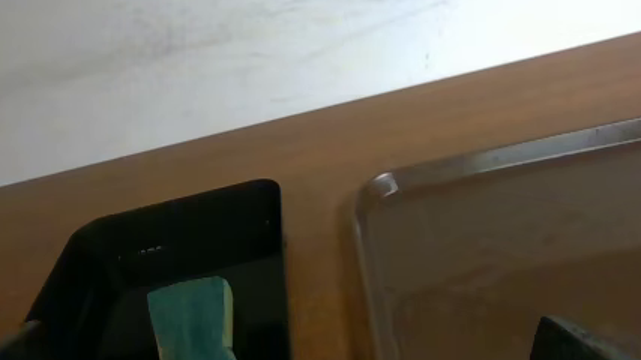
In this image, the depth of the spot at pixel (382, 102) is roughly 0.597 m.
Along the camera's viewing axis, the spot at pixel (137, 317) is 0.367 m out.
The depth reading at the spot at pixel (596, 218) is 0.349 m.
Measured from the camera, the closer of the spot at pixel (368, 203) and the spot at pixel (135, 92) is the spot at pixel (368, 203).
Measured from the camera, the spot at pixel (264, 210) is 0.418 m away.
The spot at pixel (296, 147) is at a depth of 0.546 m.
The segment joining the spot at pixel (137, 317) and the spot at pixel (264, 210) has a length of 0.132 m.
